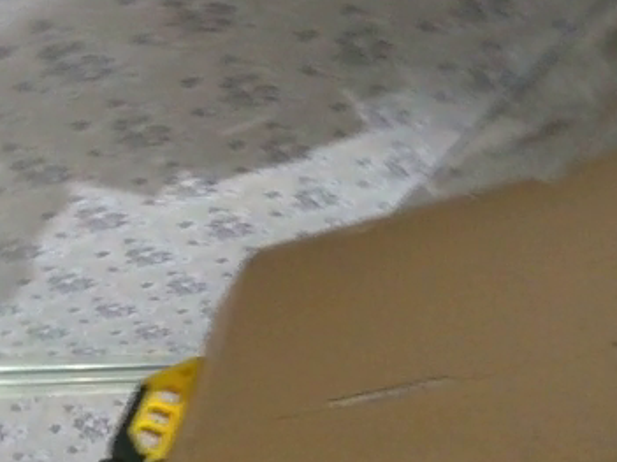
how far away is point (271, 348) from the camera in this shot Point (271, 348) sits about 275 millimetres away.
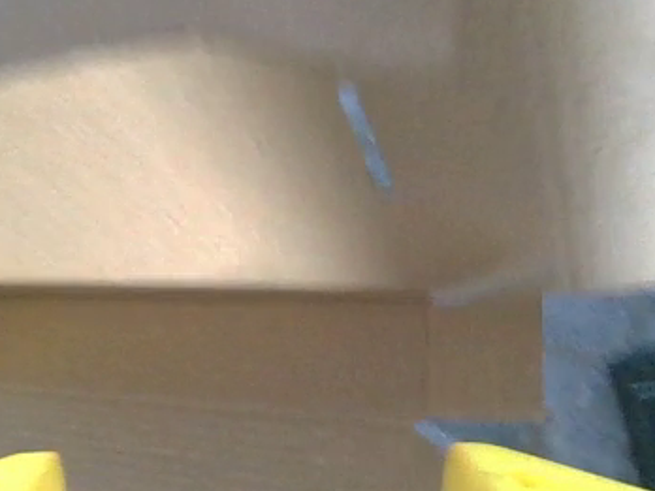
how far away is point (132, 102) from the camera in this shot Point (132, 102) sits about 182 millimetres away.
